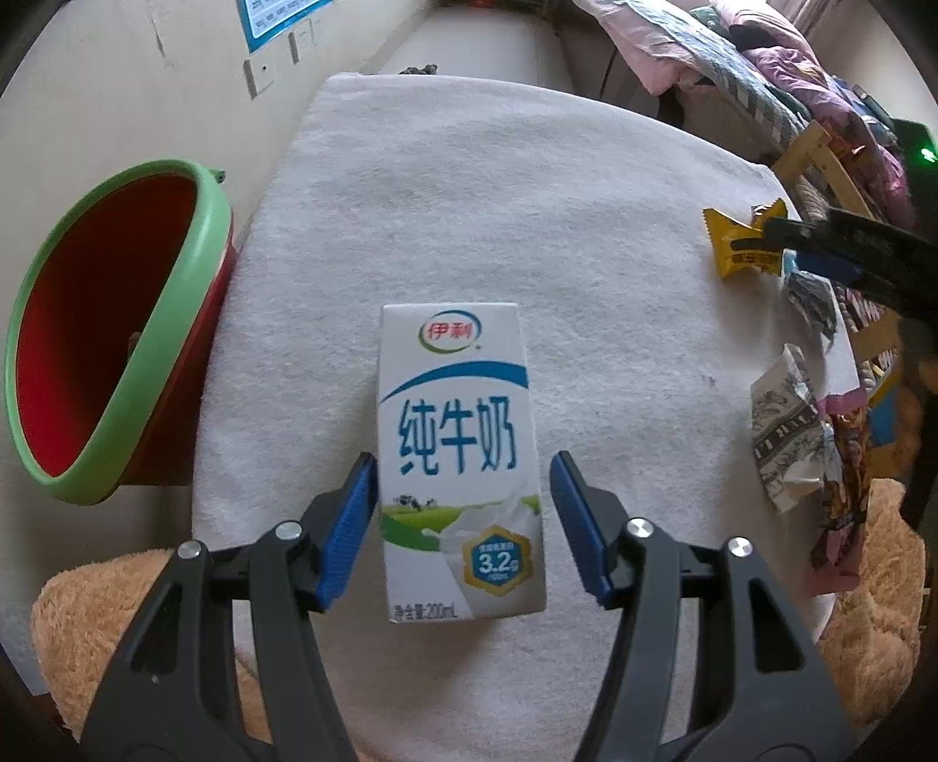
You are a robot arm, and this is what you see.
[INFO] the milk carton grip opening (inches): 1.9
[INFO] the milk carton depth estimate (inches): 4.1
